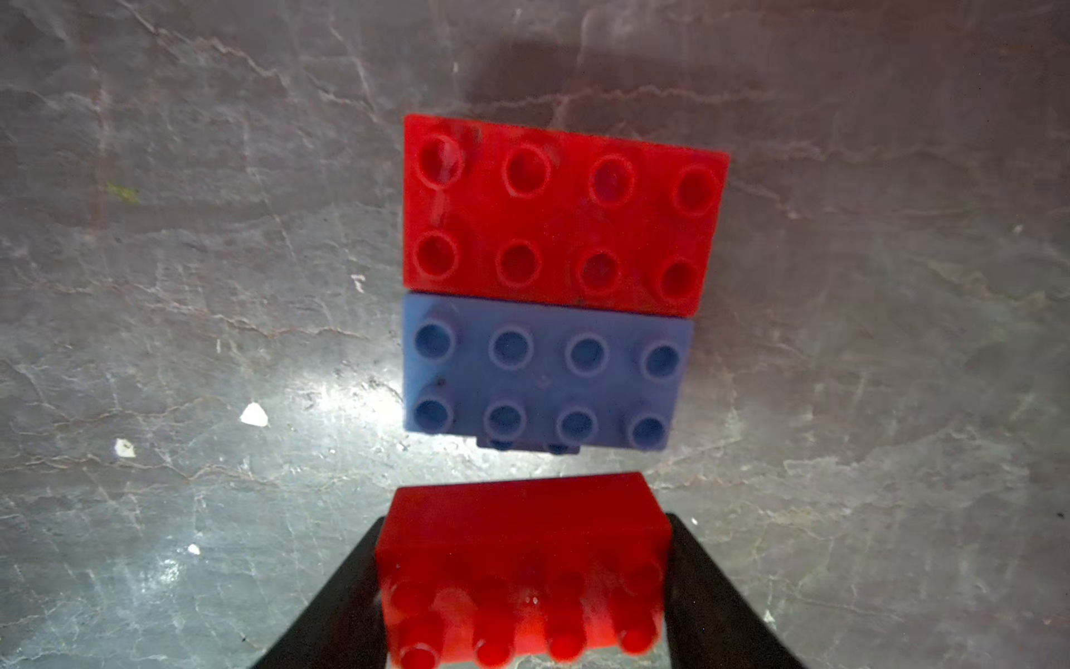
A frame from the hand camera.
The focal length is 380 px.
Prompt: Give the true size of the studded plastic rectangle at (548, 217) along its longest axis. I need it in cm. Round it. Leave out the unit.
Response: 6

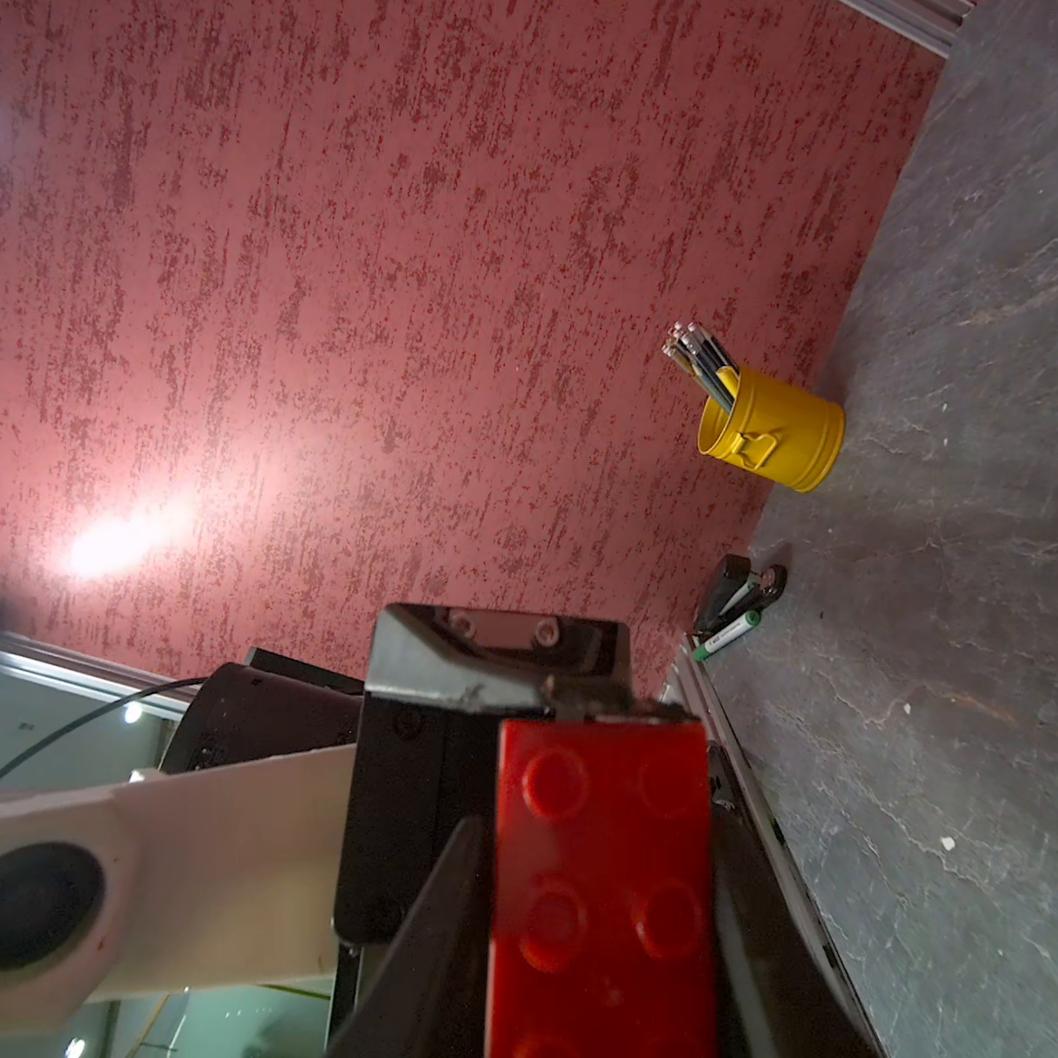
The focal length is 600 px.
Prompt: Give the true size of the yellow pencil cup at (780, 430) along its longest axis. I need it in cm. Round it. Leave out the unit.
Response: 14

